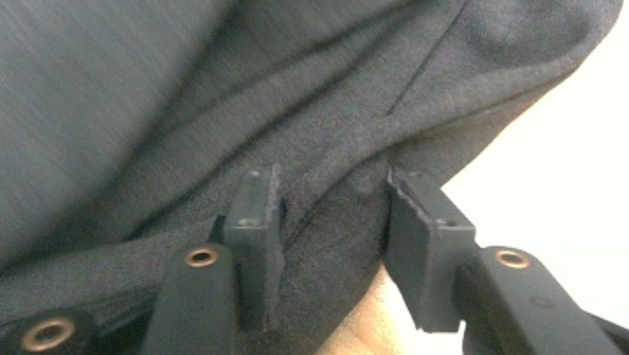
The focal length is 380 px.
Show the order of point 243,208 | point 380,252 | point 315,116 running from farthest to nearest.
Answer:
point 315,116
point 380,252
point 243,208

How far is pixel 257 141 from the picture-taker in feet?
0.387

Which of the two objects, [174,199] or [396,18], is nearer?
[174,199]

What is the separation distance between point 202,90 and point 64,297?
0.068 metres

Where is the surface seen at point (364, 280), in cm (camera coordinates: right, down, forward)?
(1.2, 2.6, 9.6)

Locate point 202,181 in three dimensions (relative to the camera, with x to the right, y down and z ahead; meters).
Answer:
(-0.033, 0.001, 0.110)

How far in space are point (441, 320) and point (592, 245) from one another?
0.235 ft

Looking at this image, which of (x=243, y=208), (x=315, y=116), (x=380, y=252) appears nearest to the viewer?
(x=243, y=208)

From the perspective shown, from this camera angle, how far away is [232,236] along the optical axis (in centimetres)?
7.1

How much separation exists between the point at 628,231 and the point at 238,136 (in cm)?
12.1

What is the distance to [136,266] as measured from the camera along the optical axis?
95 millimetres

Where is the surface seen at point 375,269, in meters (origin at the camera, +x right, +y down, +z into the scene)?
(0.015, 0.023, 0.098)

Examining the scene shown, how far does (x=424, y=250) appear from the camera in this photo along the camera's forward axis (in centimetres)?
7.6

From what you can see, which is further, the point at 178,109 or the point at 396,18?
the point at 396,18

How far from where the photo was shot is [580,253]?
0.387ft

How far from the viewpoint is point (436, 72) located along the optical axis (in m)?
0.130

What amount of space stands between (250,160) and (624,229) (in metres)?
0.115

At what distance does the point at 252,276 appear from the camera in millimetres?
73

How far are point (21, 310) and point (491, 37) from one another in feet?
0.529

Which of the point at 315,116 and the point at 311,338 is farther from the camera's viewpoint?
the point at 315,116

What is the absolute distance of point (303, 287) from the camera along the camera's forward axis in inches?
3.64

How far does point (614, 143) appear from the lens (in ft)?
0.430

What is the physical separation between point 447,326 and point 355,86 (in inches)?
3.08
